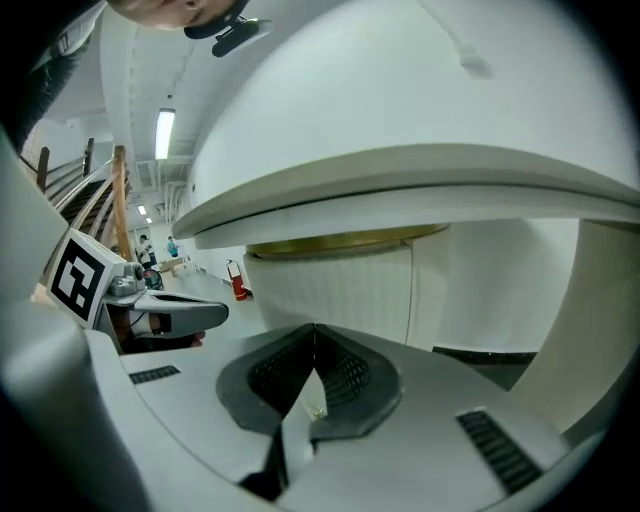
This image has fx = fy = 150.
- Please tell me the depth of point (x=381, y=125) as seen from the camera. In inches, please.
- 18 inches
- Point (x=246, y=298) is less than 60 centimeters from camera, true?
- no
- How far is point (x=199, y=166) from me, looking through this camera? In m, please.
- 1.76 meters
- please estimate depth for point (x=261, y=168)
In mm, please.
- 933 millimeters
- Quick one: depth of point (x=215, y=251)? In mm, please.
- 2029 millimeters
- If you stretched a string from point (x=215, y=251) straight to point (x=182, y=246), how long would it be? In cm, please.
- 451 centimeters
